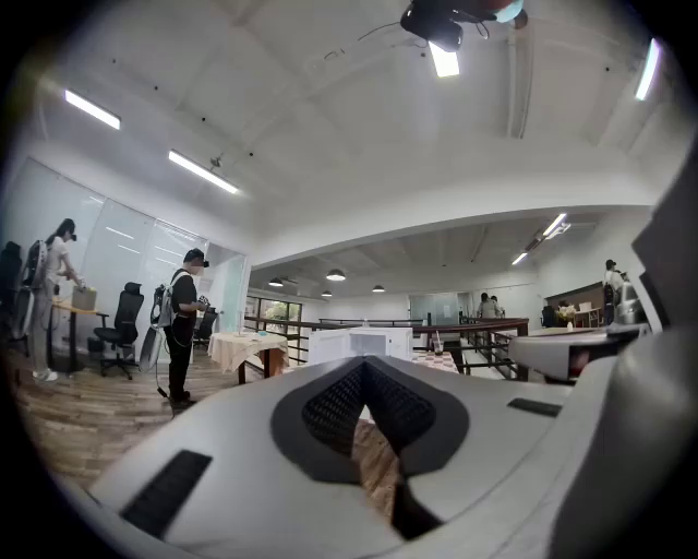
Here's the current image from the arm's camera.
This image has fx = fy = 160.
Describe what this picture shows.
A wide-angle view past a gripper's grey body and dark textured fingers shows a bright indoor space with a wooden floor, tables, office chairs, railings and several people, some wearing headsets and backpacks.
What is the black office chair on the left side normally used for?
It is normally used for sitting on, such as while working at a desk.
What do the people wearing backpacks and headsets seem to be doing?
Operating or testing wearable equipment
Find the distance between the spot at pixel (321, 353) and the camera.
90 cm
